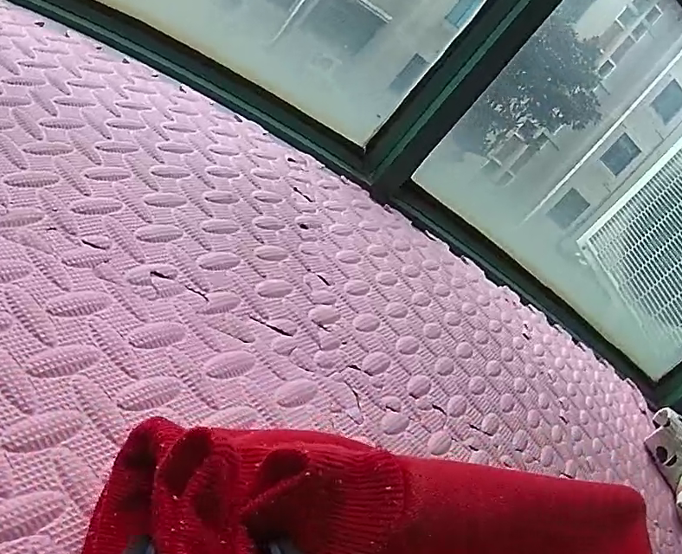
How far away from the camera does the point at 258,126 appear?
1.902 feet

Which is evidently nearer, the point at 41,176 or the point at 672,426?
the point at 41,176

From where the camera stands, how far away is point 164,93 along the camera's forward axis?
0.503 m

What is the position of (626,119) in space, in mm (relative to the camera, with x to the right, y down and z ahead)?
(339, -195, 691)

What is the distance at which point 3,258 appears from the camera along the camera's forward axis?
0.839ft

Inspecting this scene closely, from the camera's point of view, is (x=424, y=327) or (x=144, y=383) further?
(x=424, y=327)

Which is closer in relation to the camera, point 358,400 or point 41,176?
point 41,176

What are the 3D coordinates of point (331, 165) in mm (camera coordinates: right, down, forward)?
(-8, -111, 637)

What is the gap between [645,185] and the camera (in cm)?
74.5

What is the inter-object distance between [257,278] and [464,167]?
406mm

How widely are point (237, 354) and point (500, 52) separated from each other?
1.441 feet

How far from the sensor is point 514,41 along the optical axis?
0.588 metres

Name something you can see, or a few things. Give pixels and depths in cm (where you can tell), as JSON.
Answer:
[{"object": "pink foam mat", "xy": [35, 271], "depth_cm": 26.3}, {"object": "red knitted garment", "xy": [485, 531]}]

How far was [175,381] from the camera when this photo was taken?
26.9 cm

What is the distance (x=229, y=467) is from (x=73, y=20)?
53.4 centimetres

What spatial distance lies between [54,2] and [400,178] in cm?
38.4

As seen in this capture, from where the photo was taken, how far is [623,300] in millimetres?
849

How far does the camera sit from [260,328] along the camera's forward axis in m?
0.344
